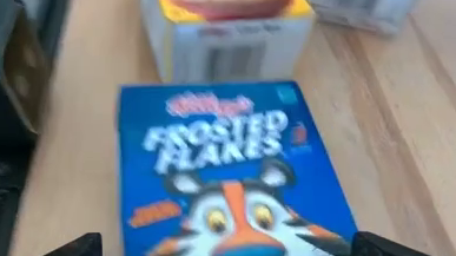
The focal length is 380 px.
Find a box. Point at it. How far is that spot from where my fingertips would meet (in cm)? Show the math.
Where the fingertips would meet: at (226, 247), depth ≈ 10.9 cm
Box: at (228, 15), depth ≈ 17.1 cm
Forward = object depth - fingertip depth = 17.1 - 10.9 = 6.2 cm
Right of the fingertips ≈ 0.7 cm
Down from the fingertips ≈ -9.3 cm
Total distance = √(forward² + right² + down²) = √(6.2² + 0.7² + (-9.3)²) = 11.2 cm
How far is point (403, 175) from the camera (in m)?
0.176
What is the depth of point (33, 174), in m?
0.163
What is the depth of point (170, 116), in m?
0.132
